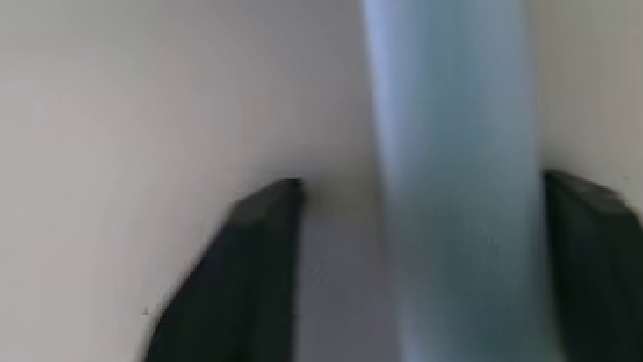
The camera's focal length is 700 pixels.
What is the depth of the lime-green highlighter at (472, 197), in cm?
11.7
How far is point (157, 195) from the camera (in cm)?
12.3
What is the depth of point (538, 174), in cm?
11.8
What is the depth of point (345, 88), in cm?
12.3
